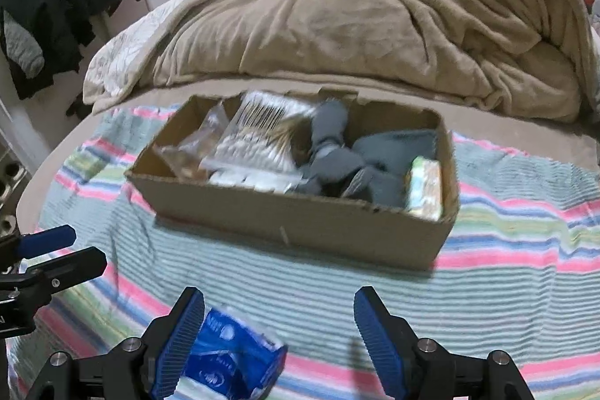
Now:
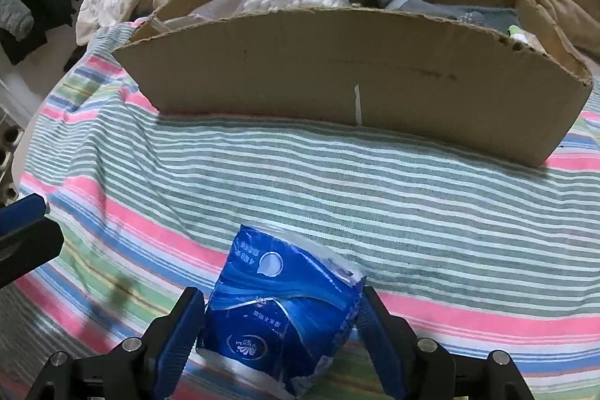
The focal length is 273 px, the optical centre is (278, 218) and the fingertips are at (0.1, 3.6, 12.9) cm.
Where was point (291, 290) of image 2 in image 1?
[239, 348]
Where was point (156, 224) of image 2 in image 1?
[154, 299]
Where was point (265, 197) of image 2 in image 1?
[222, 291]
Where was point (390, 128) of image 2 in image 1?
[308, 247]
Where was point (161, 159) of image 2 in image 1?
[158, 254]
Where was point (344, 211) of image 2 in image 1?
[269, 304]
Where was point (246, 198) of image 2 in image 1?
[211, 290]
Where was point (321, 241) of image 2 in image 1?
[253, 321]
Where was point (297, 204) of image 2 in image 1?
[241, 298]
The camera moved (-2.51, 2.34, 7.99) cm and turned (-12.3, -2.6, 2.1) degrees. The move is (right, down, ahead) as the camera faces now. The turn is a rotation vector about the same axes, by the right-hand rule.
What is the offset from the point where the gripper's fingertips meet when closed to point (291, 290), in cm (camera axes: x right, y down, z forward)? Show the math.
In image 1: (239, 348)
Lens distortion: too large to triangulate
Depth by eye ≈ 10.0 cm
Right of the camera = (x - centre x) × depth / focal length = (291 - 278) × 10.0 / 273 = 0.5 cm
Down from the camera = (y - centre y) × depth / focal length = (290 - 218) × 10.0 / 273 = 2.6 cm
From the fingertips = (right, down, depth) - fingertips = (0.5, 2.6, 10.0) - (0.1, 3.6, 12.9) = (0.4, -1.0, -2.9) cm
Between the fingers? maybe
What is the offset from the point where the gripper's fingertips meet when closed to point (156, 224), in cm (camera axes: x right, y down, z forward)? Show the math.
In image 1: (154, 299)
Lens distortion: too large to triangulate
Depth by eye ≈ 15.1 cm
Right of the camera ≈ -7.2 cm
Down from the camera ≈ 0.4 cm
From the fingertips = (right, down, depth) - fingertips = (-7.2, 0.4, 15.1) - (0.1, 3.6, 12.9) = (-7.3, -3.2, 2.2) cm
Between the fingers? no
